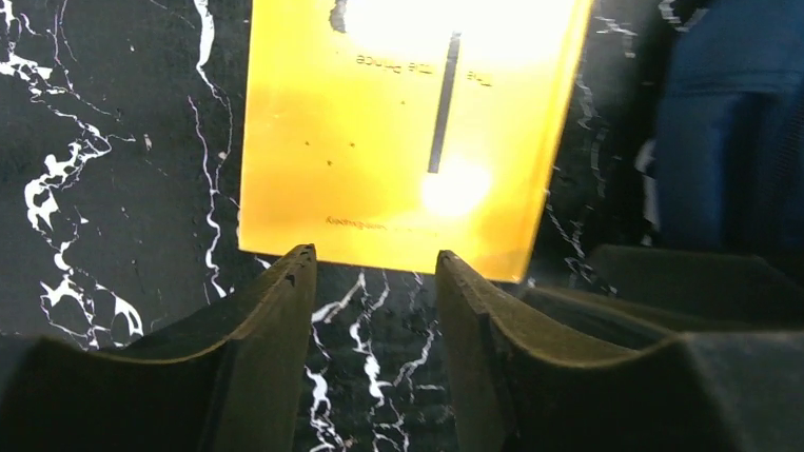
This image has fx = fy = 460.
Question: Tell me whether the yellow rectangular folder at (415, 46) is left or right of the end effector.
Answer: The answer is right.

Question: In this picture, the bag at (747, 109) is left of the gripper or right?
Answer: Easy: right.

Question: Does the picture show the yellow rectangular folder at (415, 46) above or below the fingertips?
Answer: In the picture, the yellow rectangular folder at (415, 46) is above the fingertips.

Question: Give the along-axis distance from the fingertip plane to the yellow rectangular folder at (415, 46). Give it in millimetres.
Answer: Approximately 102 mm.

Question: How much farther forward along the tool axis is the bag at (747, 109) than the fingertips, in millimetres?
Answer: Roughly 55 mm.

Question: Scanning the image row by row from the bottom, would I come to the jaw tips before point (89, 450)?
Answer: No.

